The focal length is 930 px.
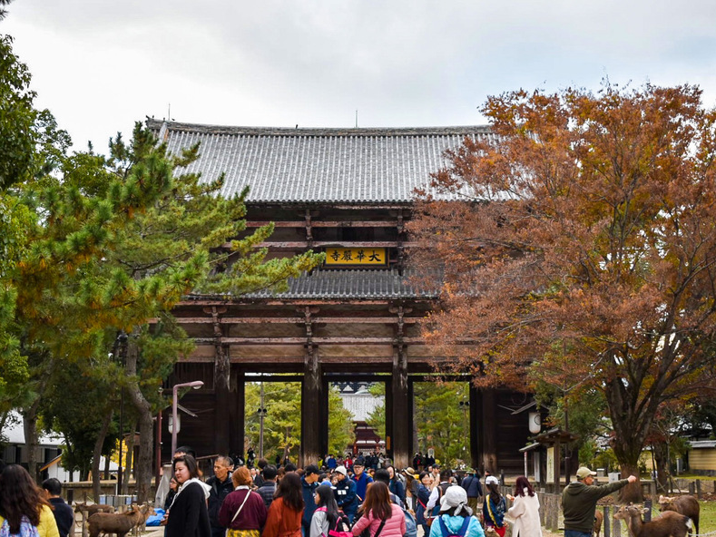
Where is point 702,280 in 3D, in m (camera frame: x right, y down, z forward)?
(7.41, 0.26, 19.84)

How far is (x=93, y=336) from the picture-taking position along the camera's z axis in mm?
15227

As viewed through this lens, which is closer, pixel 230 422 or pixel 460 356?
pixel 460 356

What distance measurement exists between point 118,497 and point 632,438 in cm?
1192

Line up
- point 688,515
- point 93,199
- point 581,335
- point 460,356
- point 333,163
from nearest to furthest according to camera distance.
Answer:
point 688,515, point 93,199, point 581,335, point 460,356, point 333,163

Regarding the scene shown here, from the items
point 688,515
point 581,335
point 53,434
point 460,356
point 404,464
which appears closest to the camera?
point 688,515

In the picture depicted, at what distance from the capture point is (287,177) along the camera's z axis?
113 ft

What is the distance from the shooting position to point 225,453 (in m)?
29.8

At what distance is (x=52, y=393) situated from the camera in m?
28.4

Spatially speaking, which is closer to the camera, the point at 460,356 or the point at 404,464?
the point at 460,356

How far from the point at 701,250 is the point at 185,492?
1439 cm

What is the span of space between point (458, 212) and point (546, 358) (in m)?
4.17

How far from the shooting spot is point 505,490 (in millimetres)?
22418

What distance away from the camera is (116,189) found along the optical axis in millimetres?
14317

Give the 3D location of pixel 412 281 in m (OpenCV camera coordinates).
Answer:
(1.65, 0.40, 28.07)

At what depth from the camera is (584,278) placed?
20208mm

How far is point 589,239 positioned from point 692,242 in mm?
2069

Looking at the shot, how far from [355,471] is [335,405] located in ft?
160

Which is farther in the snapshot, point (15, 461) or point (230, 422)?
point (15, 461)

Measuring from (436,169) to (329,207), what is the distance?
562 centimetres

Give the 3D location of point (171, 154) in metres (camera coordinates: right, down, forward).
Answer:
(-4.98, -3.03, 24.67)

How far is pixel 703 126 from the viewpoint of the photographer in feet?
66.7

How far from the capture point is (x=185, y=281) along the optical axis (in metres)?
14.8
